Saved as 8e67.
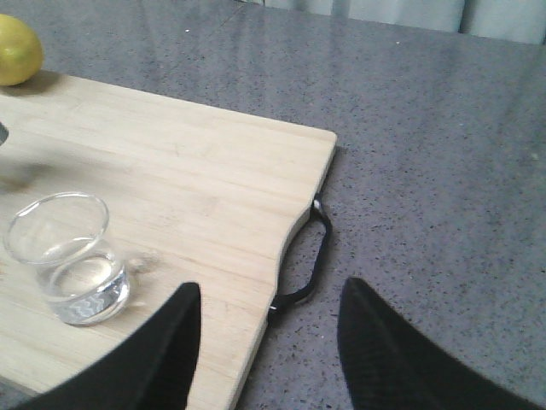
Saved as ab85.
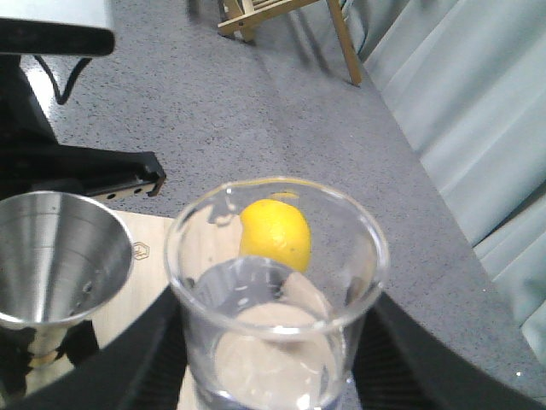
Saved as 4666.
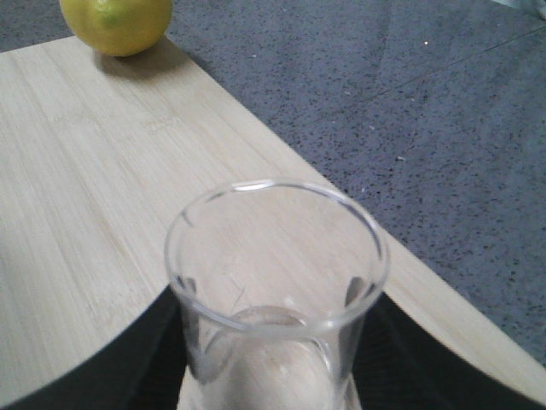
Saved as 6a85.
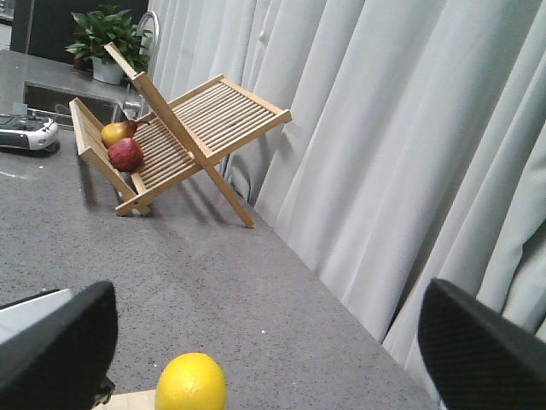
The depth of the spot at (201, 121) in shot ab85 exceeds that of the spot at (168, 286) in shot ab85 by 0.41 m.
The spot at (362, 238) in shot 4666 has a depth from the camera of 0.18 m.
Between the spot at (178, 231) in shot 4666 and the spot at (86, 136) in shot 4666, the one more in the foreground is the spot at (178, 231) in shot 4666.
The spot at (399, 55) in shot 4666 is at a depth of 0.33 m.
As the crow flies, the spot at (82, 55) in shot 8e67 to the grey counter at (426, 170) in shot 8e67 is 0.42 m.
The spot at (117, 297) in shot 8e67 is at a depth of 0.24 m.
